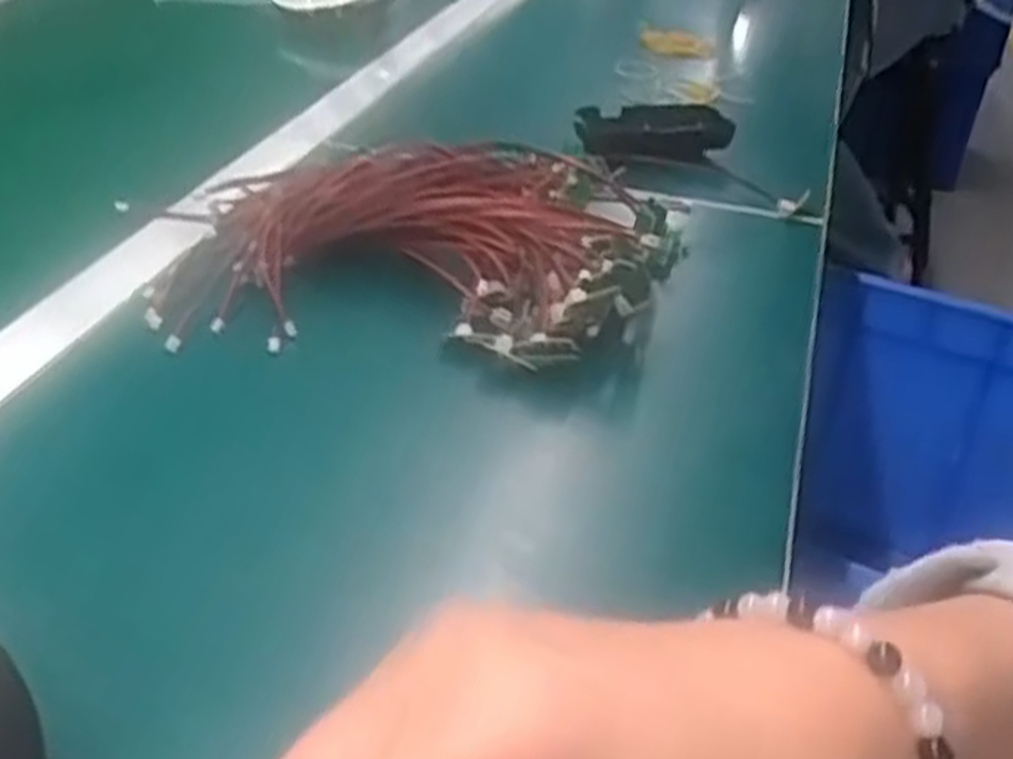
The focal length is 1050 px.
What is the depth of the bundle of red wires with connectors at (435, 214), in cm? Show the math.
Edges: (158, 217), (682, 240)
Real span ~ 29.2 cm
Span in the image = sqrt((682 - 158)**2 + (240 - 217)**2) = 525 px
Distance from the camera = focal length * real span / span in the image = 1050 * 29.2 / 525 = 58.4 cm
